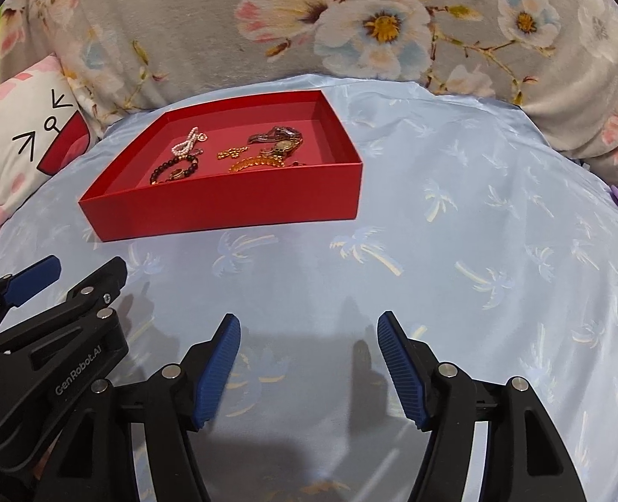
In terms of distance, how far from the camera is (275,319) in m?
0.148

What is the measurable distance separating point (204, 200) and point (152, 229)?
0.194 feet

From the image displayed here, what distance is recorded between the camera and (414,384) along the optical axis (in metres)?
0.071

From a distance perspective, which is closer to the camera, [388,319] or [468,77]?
[388,319]

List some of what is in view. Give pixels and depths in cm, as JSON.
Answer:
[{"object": "red tray", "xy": [231, 209], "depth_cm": 18.9}, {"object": "bare sheet", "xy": [500, 243], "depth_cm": 18.3}]

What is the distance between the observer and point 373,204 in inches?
8.65

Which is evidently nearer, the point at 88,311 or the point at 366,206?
the point at 88,311

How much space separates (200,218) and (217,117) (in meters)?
0.237

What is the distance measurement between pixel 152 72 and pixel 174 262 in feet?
1.624

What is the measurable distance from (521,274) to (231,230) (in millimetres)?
236

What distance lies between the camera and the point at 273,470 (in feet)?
0.292

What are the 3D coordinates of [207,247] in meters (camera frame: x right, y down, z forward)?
(-0.076, -0.003, 0.189)

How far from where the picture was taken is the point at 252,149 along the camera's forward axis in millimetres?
302

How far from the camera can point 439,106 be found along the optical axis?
36.0cm

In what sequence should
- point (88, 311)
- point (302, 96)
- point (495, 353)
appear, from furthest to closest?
1. point (302, 96)
2. point (495, 353)
3. point (88, 311)

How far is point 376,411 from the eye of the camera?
0.109 m

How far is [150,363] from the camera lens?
0.407 feet

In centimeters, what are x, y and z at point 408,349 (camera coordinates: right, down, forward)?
(3.5, 3.5, 8.5)
